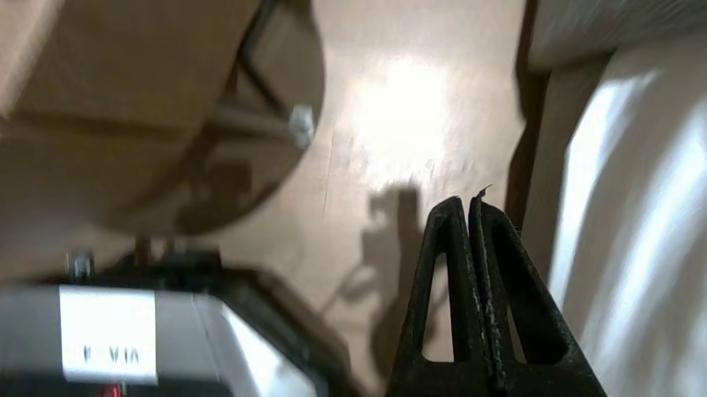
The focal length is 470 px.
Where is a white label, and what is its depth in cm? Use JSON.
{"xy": [108, 315], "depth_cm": 54.2}
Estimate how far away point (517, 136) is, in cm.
80.0
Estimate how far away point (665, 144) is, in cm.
30.7
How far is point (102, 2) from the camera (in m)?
0.181
